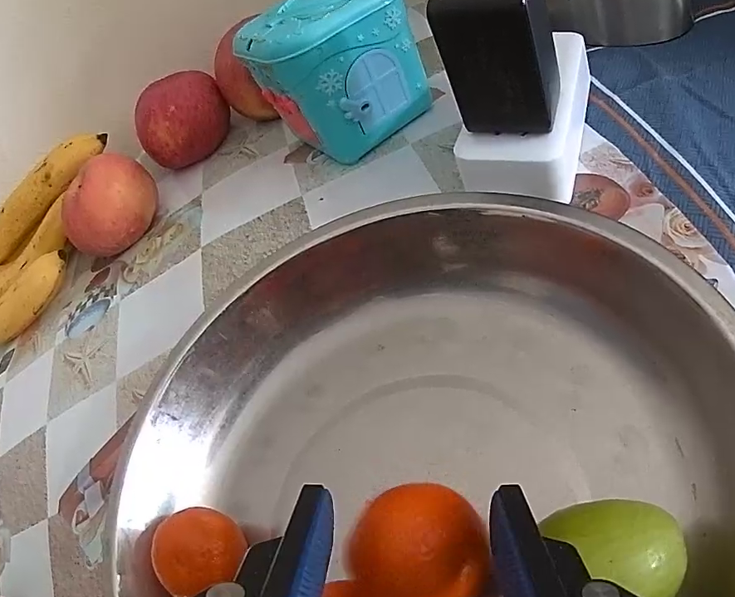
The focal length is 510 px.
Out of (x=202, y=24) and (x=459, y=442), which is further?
(x=202, y=24)

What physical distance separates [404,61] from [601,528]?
23.7 centimetres

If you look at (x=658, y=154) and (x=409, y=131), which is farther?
(x=409, y=131)

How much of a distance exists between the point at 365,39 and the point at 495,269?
13.4 cm

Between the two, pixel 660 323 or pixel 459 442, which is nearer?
pixel 660 323

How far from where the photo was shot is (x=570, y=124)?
0.202m

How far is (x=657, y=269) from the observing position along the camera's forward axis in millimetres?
138

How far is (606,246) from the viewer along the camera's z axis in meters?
0.152

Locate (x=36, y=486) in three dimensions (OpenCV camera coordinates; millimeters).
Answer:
(-199, 102, 240)

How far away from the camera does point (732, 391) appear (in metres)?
0.115

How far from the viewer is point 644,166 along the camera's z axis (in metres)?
0.203

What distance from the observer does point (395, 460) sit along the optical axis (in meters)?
0.172

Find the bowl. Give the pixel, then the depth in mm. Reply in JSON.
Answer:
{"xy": [211, 364], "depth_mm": 200}

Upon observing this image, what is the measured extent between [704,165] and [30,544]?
0.403 m

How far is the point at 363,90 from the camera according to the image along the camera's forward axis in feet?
0.815

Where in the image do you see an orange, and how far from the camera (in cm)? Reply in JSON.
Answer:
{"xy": [418, 567], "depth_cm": 10.4}

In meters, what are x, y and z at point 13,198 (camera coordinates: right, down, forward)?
(-0.292, -0.093, 0.342)

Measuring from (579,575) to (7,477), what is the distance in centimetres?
33.6

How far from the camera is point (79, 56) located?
0.350m
